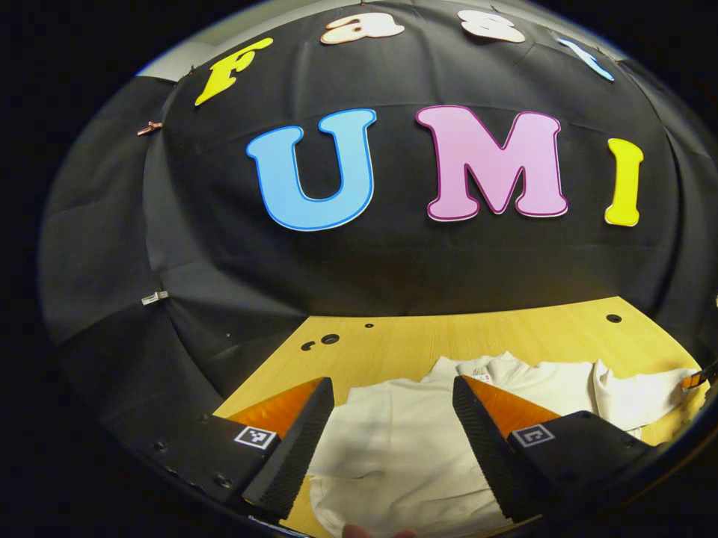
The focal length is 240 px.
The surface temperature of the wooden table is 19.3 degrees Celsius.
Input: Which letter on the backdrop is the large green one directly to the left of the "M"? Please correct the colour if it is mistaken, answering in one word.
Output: Blue
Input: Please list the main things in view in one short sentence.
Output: In view are a garment, a wooden table, a black cloth backdrop, coloured letters, clips and two gripper fingers.
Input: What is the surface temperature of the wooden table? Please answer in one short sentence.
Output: The surface temperature of the wooden table is 19.3 degrees Celsius.
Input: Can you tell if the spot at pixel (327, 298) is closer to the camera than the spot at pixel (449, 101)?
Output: Nope
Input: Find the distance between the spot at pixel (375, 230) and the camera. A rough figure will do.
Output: Approximately 56 cm
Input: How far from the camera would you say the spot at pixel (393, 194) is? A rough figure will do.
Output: Approximately 51 cm
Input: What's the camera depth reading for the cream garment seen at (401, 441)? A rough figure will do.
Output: Approximately 26 cm
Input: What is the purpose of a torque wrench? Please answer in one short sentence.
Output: A torque wrench tightens a fastener to a specified torque.
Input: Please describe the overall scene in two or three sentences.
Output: A cream garment lies on a light wooden table, with the two dark fingers of a gripper extending over it. Behind the table hangs a black cloth bearing large colourful letters that spell "Fast UMI". The view is circular and distorted, as if taken through a fisheye lens.
